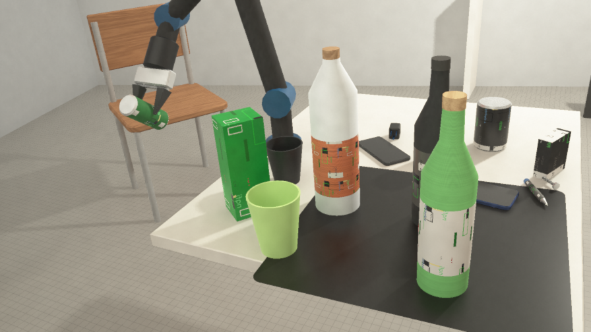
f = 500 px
Question: What distance is the cup at (285, 160) from the camera at?
1: 588 millimeters
2: 1044 millimeters
3: 331 millimeters
4: 186 millimeters
Answer: 2

Question: What's the distance to the box at (551, 153) from the camera position?
1: 3802 millimeters
2: 1945 millimeters
3: 995 millimeters
4: 509 millimeters
Answer: 3

Question: What's the camera's distance to the phone at (384, 151)?
1: 808 millimeters
2: 1183 millimeters
Answer: 2

Question: I need to know which is nearer the camera, the bottle at (447, 206) or the spot at pixel (278, 72).
1: the spot at pixel (278, 72)
2: the bottle at (447, 206)
Answer: 2

Question: Now find how far the spot at pixel (278, 72) is from the box at (551, 153).
1: 389 millimeters
2: 595 millimeters
Answer: 2

Question: Where along the depth axis is the spot at pixel (278, 122), counting from the camera?
1: 1181 millimeters
2: 640 millimeters
3: 2178 millimeters
4: 347 millimeters
Answer: 1

